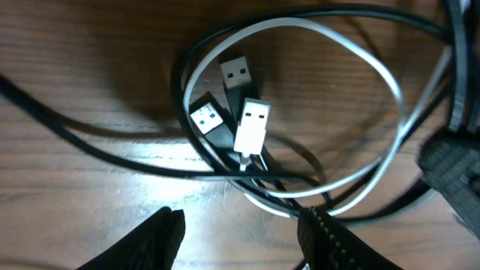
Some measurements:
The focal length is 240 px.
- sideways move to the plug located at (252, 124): 0.2 inches to the right
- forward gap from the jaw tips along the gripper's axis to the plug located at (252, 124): 1.3 inches
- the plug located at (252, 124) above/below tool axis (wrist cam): 1.1 inches up
